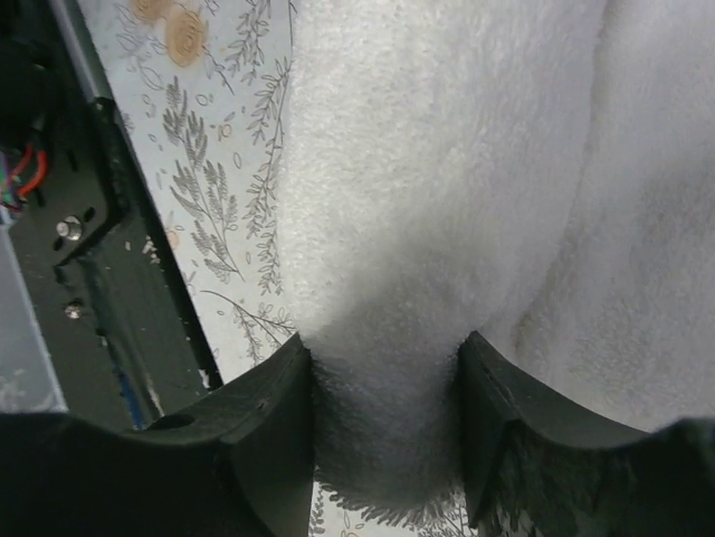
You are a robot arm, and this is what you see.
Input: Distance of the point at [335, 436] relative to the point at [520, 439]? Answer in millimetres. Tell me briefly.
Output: The distance of the point at [520, 439] from the point at [335, 436] is about 60 mm.
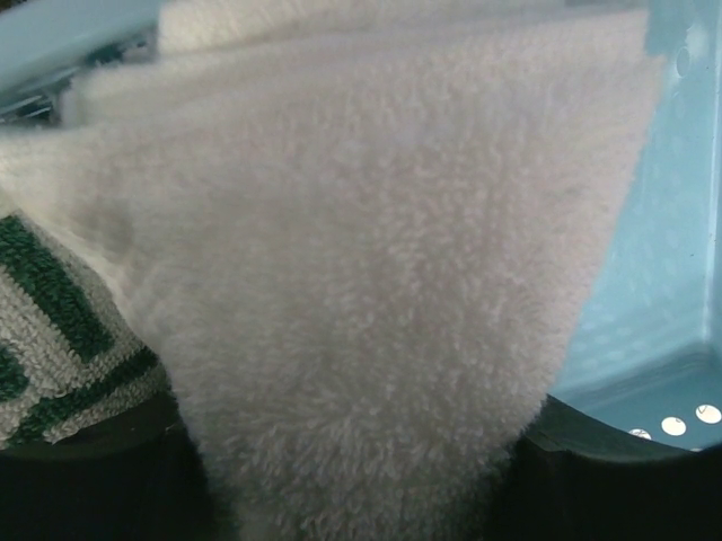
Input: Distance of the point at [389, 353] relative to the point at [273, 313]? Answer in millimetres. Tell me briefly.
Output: The distance of the point at [273, 313] from the point at [389, 353] is about 19 mm.
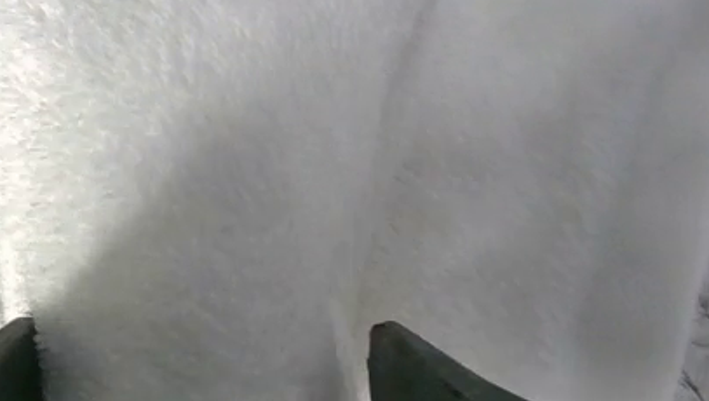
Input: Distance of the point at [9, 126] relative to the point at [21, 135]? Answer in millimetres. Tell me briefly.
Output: The distance of the point at [21, 135] from the point at [9, 126] is about 3 mm.
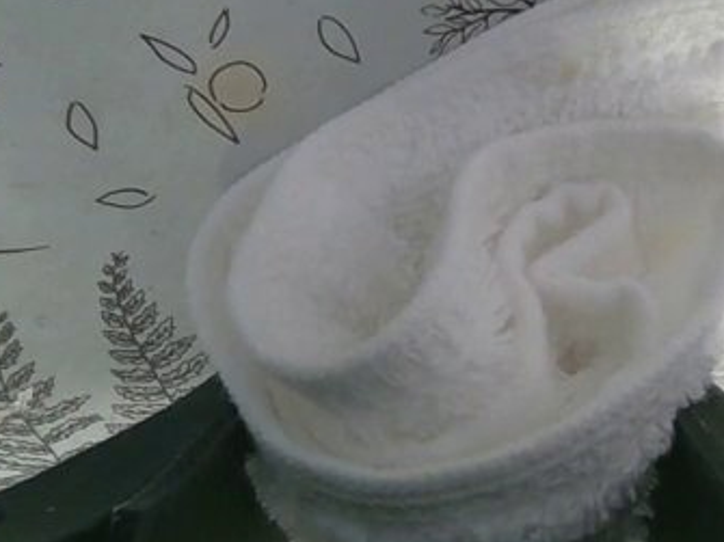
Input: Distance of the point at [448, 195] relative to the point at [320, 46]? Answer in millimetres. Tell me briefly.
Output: The distance of the point at [320, 46] from the point at [448, 195] is about 25 mm.
